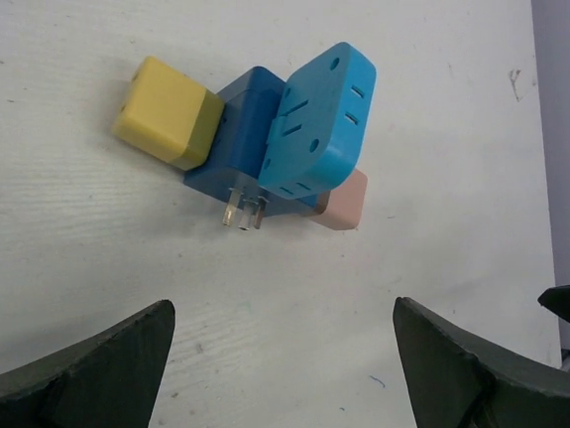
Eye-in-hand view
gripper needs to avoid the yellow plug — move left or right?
right
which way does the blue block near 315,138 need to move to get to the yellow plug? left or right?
left
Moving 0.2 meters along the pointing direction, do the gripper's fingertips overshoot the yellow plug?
Yes
